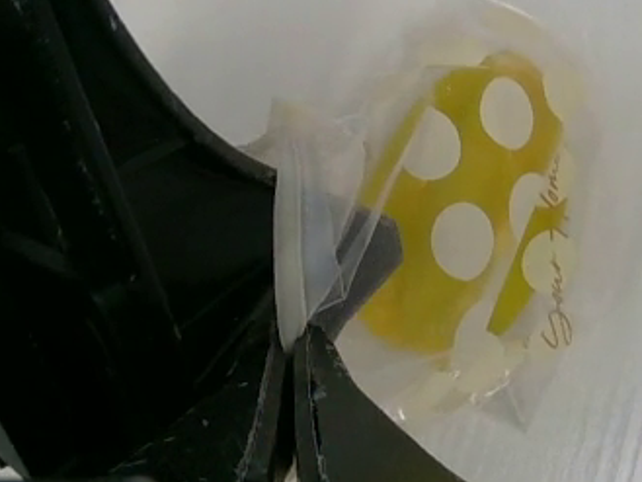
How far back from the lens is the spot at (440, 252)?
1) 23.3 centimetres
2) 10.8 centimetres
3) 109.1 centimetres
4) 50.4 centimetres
1)
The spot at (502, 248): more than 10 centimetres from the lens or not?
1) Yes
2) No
1)
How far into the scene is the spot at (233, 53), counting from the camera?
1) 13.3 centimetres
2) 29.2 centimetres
2)
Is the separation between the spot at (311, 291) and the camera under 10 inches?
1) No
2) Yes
2)
